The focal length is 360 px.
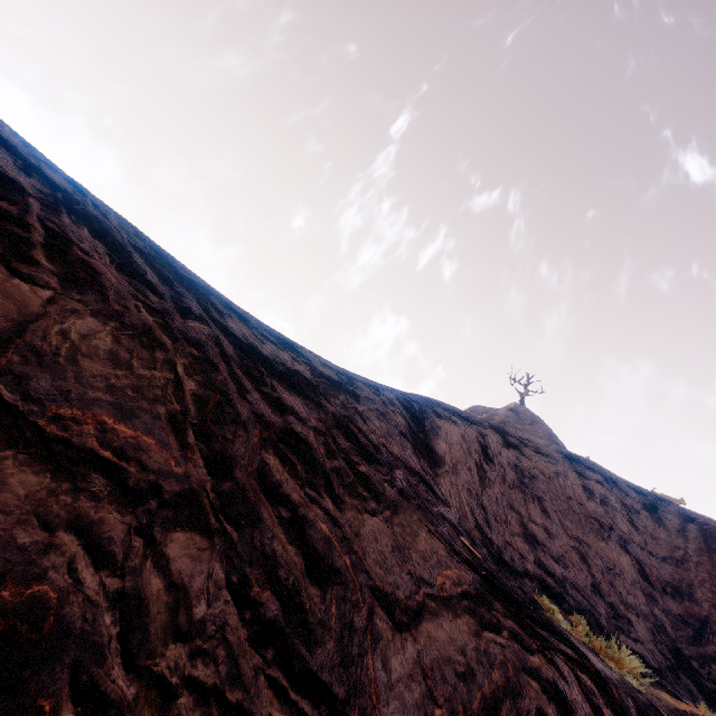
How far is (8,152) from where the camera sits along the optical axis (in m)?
2.68

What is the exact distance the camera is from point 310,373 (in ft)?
16.8

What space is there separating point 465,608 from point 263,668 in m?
2.11

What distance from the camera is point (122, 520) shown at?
1.51m

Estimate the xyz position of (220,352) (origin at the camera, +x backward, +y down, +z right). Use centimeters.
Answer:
(-322, -5, -123)

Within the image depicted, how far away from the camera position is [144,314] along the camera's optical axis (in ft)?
8.59

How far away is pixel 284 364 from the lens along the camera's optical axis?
14.7 feet

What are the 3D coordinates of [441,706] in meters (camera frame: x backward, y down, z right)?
(-2.18, 2.13, 0.51)

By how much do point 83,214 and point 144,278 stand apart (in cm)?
68

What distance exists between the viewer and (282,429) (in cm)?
315

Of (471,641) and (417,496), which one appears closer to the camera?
(471,641)

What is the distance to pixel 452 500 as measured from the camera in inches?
259

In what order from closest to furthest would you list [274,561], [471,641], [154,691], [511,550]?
[154,691] → [274,561] → [471,641] → [511,550]

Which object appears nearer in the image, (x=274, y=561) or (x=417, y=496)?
(x=274, y=561)

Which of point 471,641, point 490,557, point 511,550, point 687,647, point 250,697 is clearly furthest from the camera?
point 687,647

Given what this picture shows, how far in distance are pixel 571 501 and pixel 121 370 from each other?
1181 cm

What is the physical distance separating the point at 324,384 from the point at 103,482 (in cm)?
374

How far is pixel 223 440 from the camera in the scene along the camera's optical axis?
7.85 feet

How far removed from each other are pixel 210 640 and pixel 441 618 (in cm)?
197

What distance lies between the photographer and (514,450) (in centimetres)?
1075

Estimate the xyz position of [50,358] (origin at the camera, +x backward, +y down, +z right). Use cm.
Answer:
(-172, 0, -148)

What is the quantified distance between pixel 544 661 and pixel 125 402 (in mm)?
3748

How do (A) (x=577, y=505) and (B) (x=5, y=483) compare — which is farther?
(A) (x=577, y=505)
